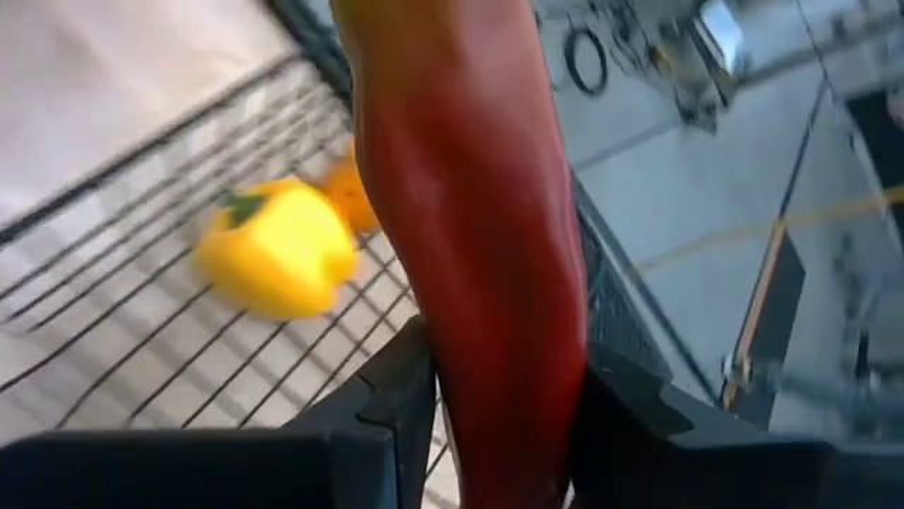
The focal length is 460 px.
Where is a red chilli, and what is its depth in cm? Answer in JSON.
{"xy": [473, 212], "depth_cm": 7.7}
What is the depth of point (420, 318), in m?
0.101
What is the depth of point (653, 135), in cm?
230.8
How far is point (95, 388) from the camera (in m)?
0.248
